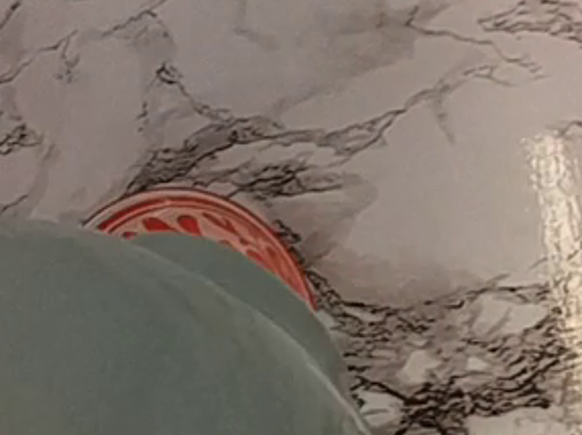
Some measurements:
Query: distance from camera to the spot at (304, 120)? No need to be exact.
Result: Approx. 30 cm.
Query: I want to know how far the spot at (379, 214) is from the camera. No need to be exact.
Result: Approx. 28 cm.
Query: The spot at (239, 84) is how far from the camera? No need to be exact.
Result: Approx. 31 cm.
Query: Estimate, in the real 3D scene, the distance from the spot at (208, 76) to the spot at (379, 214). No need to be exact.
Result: Approx. 10 cm.
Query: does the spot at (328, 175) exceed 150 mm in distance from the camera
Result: Yes.
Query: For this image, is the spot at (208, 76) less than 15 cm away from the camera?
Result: No.
